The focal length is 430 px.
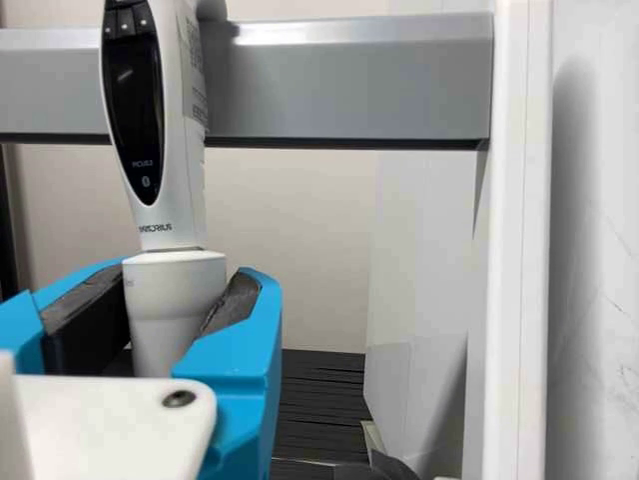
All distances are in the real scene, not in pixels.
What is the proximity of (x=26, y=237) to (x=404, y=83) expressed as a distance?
3.234ft

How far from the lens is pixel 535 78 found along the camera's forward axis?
0.152 meters

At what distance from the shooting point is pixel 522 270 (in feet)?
0.490

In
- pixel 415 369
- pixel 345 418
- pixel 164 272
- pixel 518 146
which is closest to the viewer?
pixel 164 272

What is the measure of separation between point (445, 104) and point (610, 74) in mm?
58

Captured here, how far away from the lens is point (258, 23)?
0.550ft

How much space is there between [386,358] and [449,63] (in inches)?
13.44

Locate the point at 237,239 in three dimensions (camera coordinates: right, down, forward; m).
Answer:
(-0.152, -0.003, 0.807)

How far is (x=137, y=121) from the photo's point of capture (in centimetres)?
11.0

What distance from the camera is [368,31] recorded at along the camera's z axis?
0.162 meters

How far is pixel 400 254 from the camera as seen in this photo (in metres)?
0.396

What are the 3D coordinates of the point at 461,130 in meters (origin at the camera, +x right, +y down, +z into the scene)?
(0.052, -0.040, 0.160)

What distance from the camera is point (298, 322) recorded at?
0.808 meters

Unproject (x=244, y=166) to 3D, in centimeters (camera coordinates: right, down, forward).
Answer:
(-13.5, -13.4, 78.3)

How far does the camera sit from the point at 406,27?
0.525 feet

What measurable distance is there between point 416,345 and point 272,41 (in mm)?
257

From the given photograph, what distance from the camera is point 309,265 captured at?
2.598 feet

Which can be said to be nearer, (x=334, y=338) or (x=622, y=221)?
(x=622, y=221)

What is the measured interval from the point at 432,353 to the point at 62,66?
0.271 meters

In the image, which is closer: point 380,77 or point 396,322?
point 380,77

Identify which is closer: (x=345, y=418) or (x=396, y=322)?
(x=396, y=322)

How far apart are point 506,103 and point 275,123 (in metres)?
0.085

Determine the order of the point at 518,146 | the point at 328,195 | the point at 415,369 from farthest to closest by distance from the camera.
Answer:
the point at 328,195
the point at 415,369
the point at 518,146
